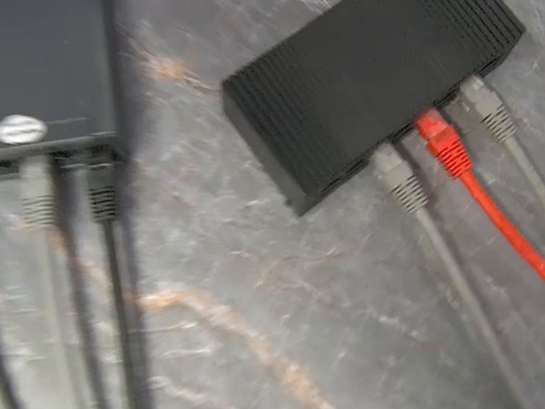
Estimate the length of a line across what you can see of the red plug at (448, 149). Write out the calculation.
Actual size ~ 3.4 cm
Edges: (423, 114), (465, 173)
Apparent size = sqrt((465 - 423)**2 + (173 - 114)**2) = 72 px
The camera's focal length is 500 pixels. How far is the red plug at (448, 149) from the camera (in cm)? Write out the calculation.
Depth = focal length * actual size / apparent size = 500 * 3.4 / 72 = 23.6 cm
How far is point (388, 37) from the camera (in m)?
0.245
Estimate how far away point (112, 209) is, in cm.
23.5
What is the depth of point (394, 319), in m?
0.246
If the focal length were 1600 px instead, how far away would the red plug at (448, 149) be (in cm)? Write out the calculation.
Depth = focal length * actual size / apparent size = 1600 * 3.4 / 72 = 75.6 cm
